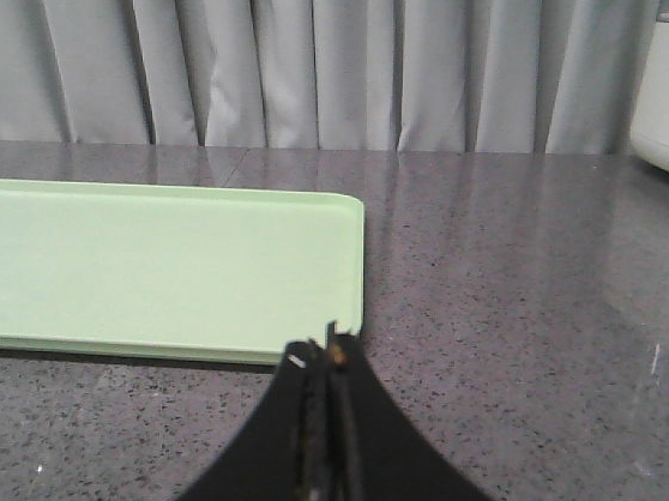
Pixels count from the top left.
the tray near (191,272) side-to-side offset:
Left: 0.087 metres.
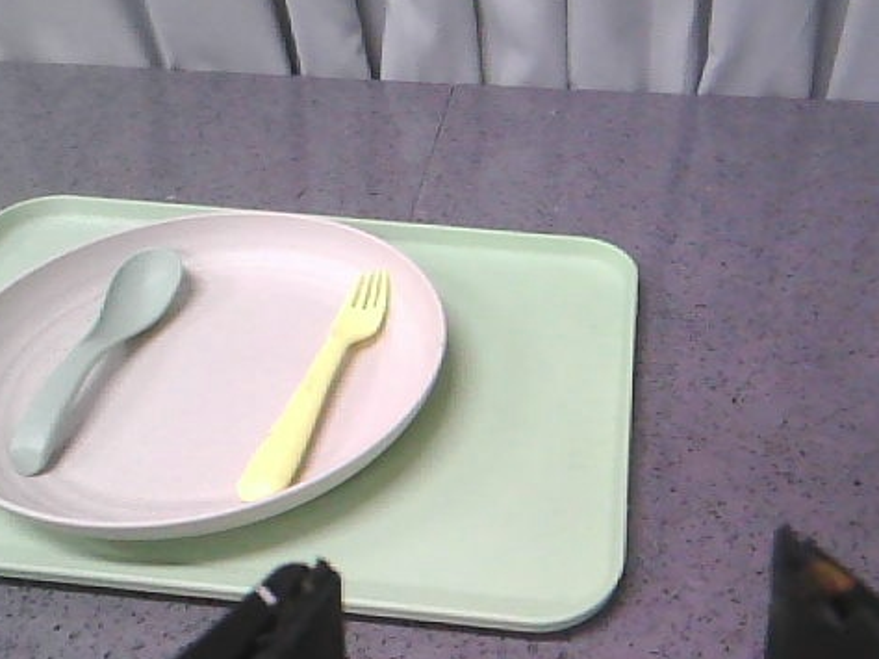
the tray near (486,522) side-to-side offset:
Left: 0.024 metres.
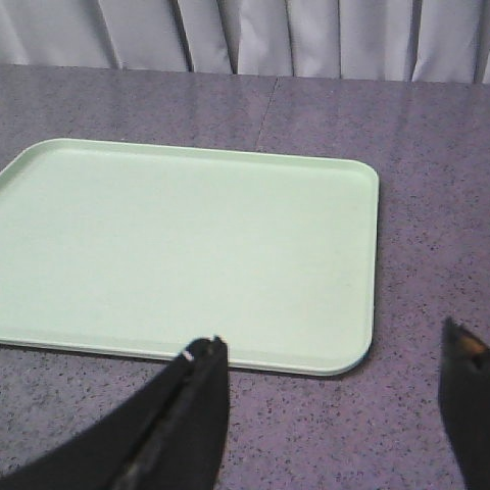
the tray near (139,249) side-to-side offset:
Left: 0.163 metres.
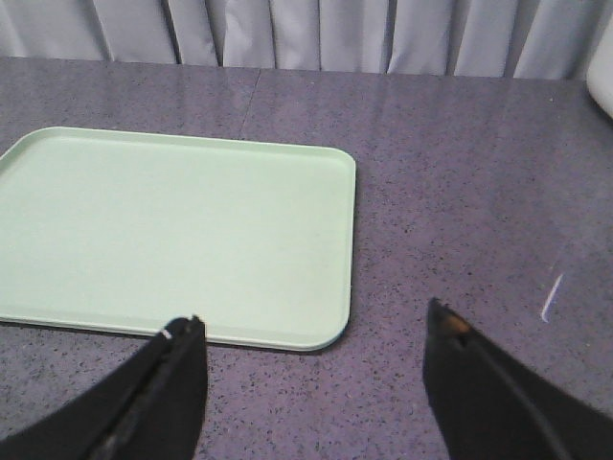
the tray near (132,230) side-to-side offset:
Left: 0.163 metres.
